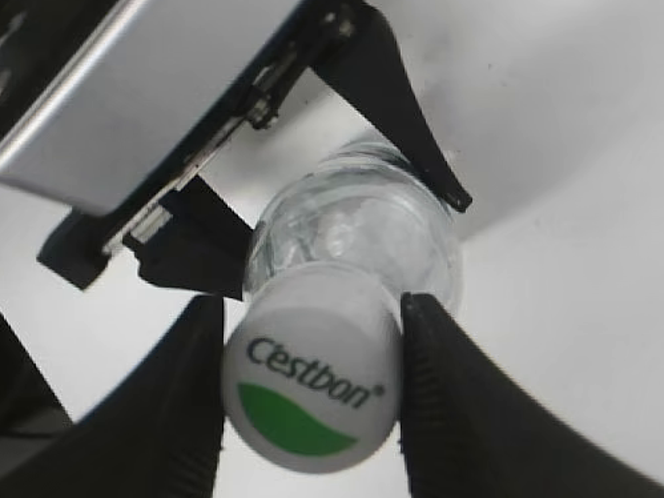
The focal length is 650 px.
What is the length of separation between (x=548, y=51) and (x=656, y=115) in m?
0.048

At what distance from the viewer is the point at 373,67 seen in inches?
7.16

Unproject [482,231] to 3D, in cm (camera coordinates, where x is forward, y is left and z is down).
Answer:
(27.4, -6.3, -0.8)

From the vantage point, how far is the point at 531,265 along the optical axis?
0.901 ft

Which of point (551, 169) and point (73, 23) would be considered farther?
point (551, 169)

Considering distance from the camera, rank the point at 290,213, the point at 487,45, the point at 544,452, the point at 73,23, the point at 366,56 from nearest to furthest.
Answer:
the point at 544,452 < the point at 73,23 < the point at 290,213 < the point at 366,56 < the point at 487,45

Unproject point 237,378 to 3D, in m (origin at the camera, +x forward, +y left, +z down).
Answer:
(0.106, 0.015, 0.021)

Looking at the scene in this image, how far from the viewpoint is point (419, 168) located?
0.203 meters

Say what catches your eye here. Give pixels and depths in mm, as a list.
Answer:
- white cap [312, 368]: 101 mm

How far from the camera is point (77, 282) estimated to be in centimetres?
20.3

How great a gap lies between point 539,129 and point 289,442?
196 mm

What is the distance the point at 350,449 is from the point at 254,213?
0.188 metres

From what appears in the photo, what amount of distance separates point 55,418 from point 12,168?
1.929 feet

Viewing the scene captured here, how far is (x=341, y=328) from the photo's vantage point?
0.100 metres

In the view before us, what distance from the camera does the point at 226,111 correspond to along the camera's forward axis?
0.537 ft

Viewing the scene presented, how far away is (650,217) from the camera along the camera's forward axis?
0.264 meters

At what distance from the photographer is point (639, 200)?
10.37 inches

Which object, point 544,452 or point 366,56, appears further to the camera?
point 366,56
